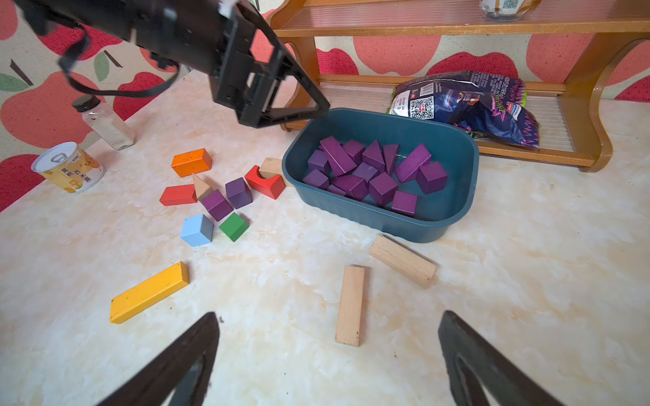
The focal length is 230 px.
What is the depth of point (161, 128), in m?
0.556
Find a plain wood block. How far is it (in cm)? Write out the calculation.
Pixel: (400, 258)
Endpoints: (397, 271), (409, 250)
Apparent span = √((409 - 397)² + (271 - 250)²) = 24 px
True span ≈ 2.9 cm
Depth = focal length × true span / apparent span = 230 × 2.9 / 24 = 27.8 cm
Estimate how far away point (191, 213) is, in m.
0.381
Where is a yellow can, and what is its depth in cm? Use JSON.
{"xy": [64, 164], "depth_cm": 41.9}
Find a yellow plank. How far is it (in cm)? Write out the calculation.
Pixel: (163, 284)
Endpoints: (142, 282), (154, 304)
Apparent span = √((154 - 142)² + (304 - 282)²) = 25 px
True span ≈ 3.3 cm
Depth = focal length × true span / apparent span = 230 × 3.3 / 25 = 30.4 cm
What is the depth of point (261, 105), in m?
0.197
